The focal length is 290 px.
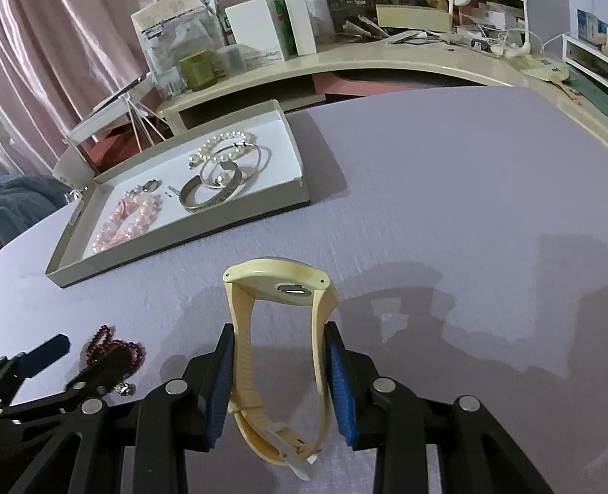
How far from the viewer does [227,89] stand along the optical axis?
57.5 cm

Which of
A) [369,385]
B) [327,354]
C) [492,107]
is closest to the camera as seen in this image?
[369,385]

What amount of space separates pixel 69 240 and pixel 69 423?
0.328 metres

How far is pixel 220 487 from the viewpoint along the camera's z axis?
4.33 inches

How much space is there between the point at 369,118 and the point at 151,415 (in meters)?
0.336

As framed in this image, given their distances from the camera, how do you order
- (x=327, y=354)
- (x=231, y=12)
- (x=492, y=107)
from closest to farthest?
1. (x=327, y=354)
2. (x=492, y=107)
3. (x=231, y=12)

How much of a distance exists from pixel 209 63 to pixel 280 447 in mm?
743

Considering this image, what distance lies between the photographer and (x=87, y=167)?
569 mm

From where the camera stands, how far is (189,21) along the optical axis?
0.517 metres

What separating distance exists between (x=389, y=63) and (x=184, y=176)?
481 millimetres

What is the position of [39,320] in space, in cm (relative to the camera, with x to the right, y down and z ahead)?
(-30.4, 8.3, 22.1)

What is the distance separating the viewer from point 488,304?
14.7cm

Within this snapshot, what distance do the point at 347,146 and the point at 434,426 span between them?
0.261m

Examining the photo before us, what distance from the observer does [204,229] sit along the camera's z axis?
0.745ft

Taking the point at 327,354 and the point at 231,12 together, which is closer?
the point at 327,354

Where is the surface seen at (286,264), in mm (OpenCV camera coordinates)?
(-7, 7, 114)

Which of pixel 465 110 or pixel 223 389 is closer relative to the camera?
pixel 223 389

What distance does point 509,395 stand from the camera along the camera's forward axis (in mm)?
111

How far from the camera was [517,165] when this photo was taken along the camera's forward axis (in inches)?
8.45

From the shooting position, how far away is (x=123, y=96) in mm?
497

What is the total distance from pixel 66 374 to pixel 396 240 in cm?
29.2

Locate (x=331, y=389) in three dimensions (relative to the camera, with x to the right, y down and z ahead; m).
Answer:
(0.011, 0.052, 0.096)

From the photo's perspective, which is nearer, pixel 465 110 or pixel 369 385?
pixel 369 385
